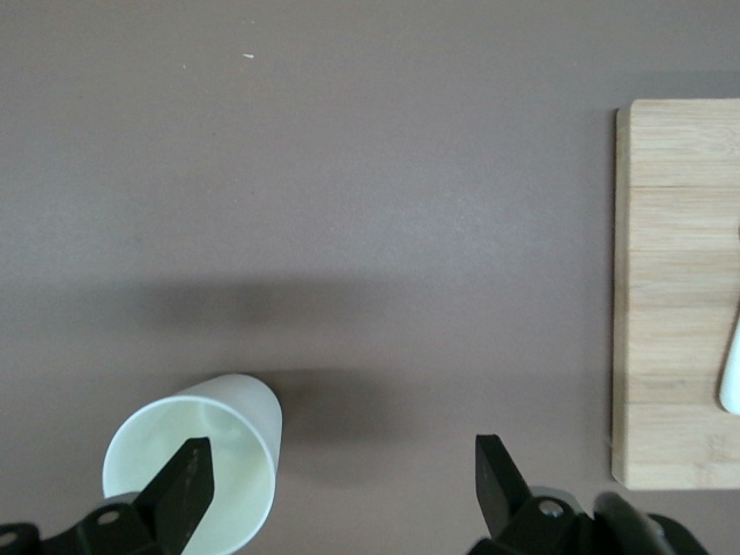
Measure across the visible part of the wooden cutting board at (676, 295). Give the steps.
Physical size ≈ 23.6 cm
Endpoints: (676, 101), (676, 488)
Size in the image = 488 - 101 = 387 px
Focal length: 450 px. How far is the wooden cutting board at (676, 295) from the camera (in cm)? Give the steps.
Distance from the camera = focal length × physical size / size in the image = 450 × 23.6 / 387 = 27.4 cm
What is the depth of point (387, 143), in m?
0.274
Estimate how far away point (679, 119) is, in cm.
26.5
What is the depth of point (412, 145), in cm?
27.5
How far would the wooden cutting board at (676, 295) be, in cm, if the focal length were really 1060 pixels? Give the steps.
Distance from the camera = focal length × physical size / size in the image = 1060 × 23.6 / 387 = 64.6 cm
